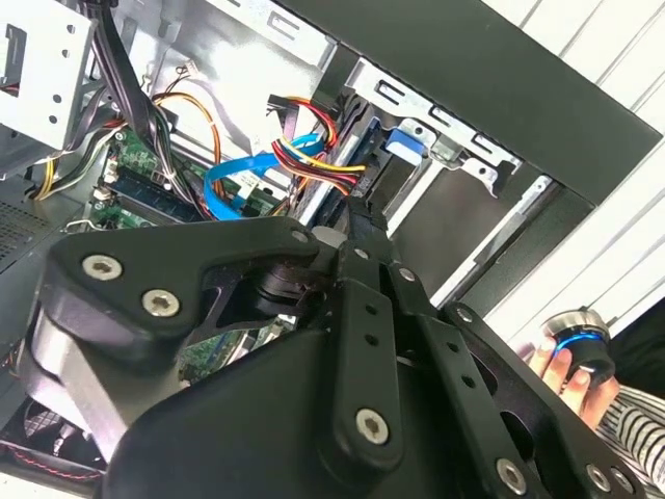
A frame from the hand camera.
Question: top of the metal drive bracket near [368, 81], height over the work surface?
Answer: 0.173 m

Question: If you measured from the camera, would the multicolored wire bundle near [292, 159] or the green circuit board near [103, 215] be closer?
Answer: The multicolored wire bundle

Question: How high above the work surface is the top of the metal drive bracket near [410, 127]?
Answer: 0.162 m

